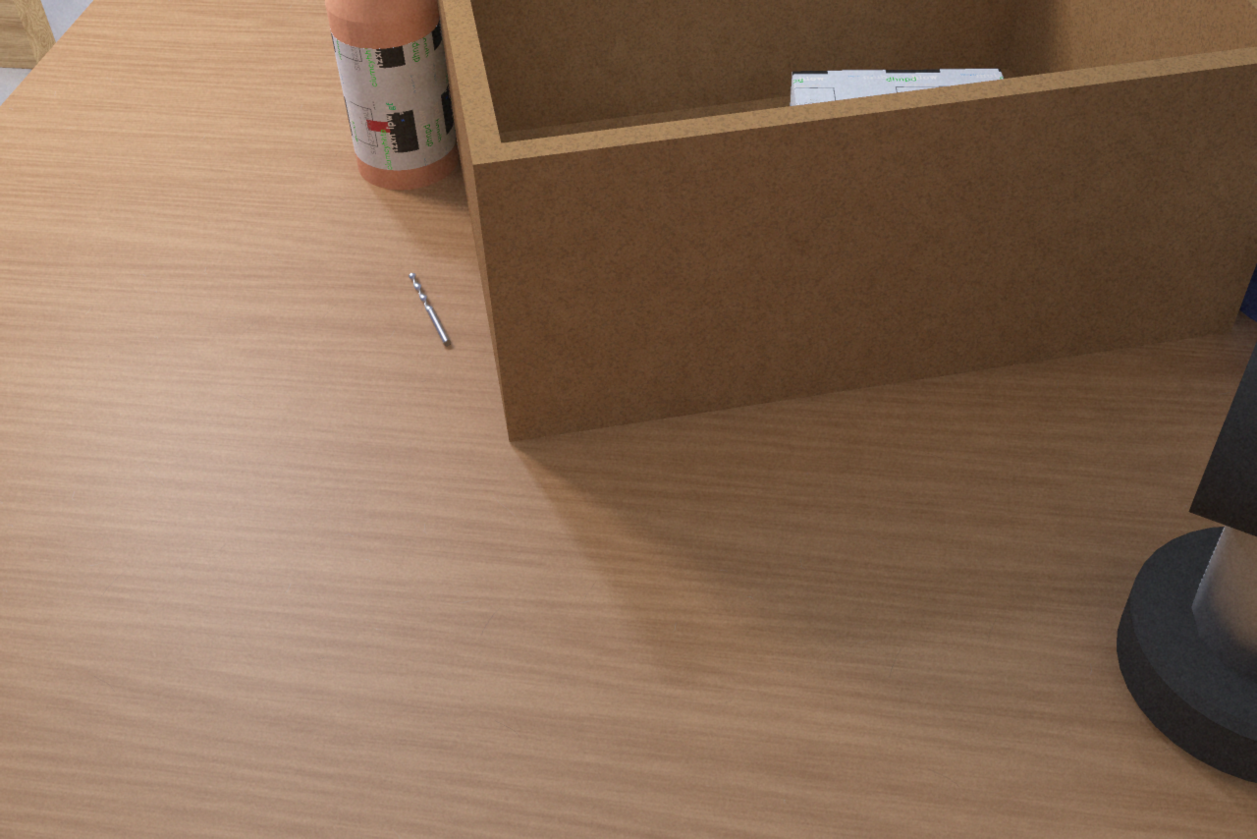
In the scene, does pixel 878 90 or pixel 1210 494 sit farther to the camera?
pixel 878 90

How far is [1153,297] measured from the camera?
710 mm

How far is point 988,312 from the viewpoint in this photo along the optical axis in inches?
27.37

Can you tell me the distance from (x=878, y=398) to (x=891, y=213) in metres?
0.114

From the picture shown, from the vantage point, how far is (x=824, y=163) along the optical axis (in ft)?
2.002

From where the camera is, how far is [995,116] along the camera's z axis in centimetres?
61.0

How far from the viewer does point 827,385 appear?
0.710m

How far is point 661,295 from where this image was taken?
64.6 cm

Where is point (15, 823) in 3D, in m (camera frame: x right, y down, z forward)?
(-0.251, 0.165, 0.550)

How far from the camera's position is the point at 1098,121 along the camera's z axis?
0.623 m

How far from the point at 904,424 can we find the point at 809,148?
168 mm

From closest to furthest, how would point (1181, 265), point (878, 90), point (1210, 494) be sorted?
point (1210, 494)
point (1181, 265)
point (878, 90)

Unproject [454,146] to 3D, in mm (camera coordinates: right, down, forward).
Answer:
(-113, -176, 869)

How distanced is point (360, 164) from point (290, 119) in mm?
96

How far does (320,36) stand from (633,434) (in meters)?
0.484

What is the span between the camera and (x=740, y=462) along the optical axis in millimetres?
682

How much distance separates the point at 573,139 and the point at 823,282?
0.150m

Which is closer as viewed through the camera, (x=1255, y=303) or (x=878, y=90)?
(x=1255, y=303)

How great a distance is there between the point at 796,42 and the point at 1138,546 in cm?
42.3

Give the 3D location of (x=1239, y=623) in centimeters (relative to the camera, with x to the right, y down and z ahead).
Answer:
(24.0, 8.0, 52.8)

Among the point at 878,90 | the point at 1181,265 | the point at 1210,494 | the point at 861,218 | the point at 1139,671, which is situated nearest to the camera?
the point at 1210,494

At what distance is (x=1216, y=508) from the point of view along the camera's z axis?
48.5cm

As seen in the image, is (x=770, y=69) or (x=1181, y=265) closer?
(x=1181, y=265)
